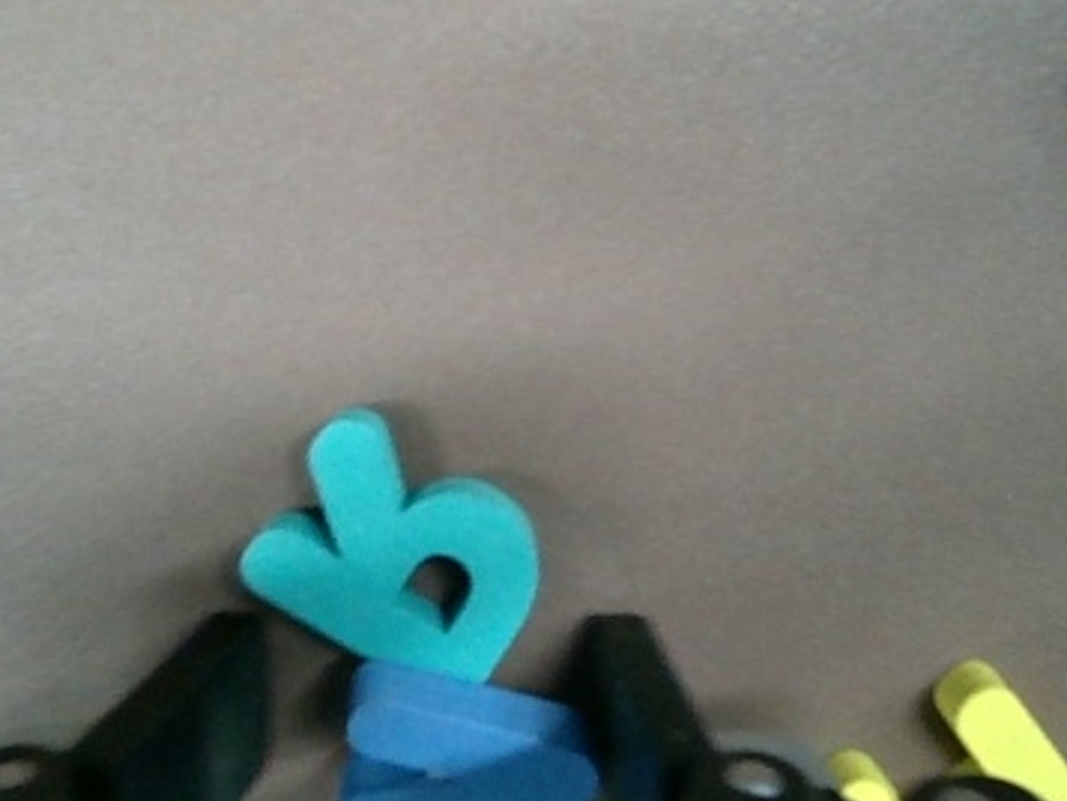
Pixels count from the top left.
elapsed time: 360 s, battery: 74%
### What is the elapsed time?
360 s

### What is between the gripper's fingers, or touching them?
A blue piece, which seems to touch the right finger

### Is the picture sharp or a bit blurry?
A bit blurry and grainy

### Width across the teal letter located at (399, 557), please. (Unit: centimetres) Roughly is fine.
about 3 cm

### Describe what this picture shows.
A dark two-fingered gripper is over a plain grey-brown surface, with a teal letter-shaped piece, a blue piece and some yellow pieces near the bottom of the view.

